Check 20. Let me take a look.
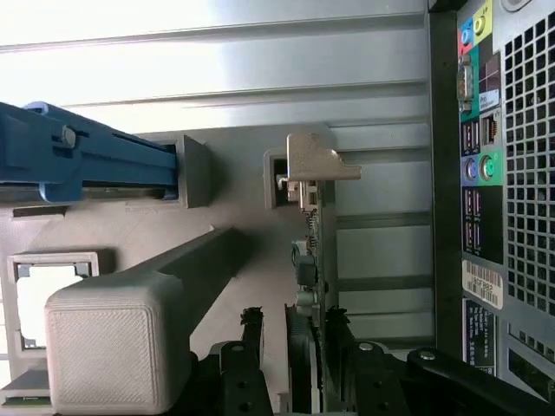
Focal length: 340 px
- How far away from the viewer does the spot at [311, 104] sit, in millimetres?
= 210
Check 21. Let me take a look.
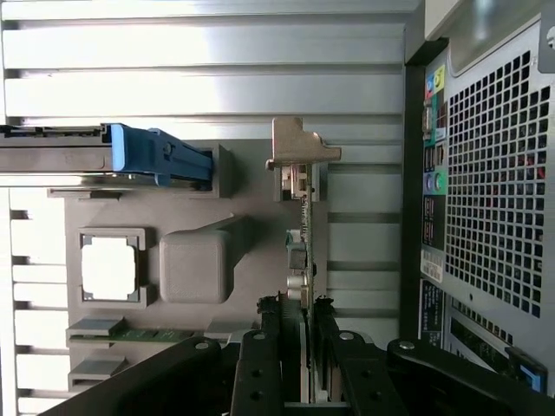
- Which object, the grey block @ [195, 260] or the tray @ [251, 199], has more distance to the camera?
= tray
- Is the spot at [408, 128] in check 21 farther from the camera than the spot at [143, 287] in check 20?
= Yes.
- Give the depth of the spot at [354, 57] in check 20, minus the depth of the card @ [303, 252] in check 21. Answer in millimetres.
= 61
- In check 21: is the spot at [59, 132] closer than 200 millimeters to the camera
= Yes.
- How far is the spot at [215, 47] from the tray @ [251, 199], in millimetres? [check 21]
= 128
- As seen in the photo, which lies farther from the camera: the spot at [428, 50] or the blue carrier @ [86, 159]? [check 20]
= spot at [428, 50]
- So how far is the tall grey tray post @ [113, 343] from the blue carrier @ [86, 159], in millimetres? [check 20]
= 53
